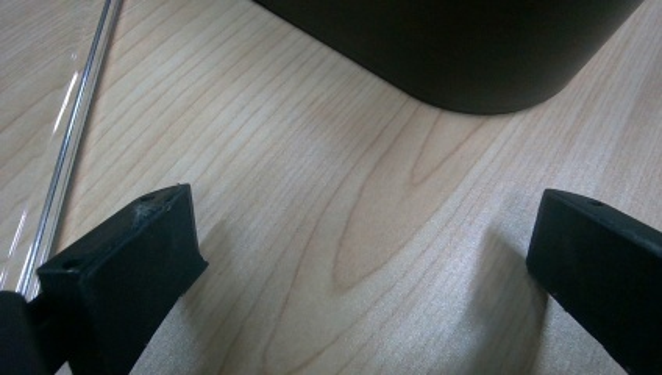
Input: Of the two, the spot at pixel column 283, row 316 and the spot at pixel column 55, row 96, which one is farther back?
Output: spot at pixel column 55, row 96
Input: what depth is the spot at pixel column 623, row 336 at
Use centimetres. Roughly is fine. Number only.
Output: 6
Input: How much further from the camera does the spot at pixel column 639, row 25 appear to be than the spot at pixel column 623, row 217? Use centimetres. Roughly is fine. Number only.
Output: 7
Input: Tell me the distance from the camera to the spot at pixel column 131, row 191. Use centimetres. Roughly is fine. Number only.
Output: 10
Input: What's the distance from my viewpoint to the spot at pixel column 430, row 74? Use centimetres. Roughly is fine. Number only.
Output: 11
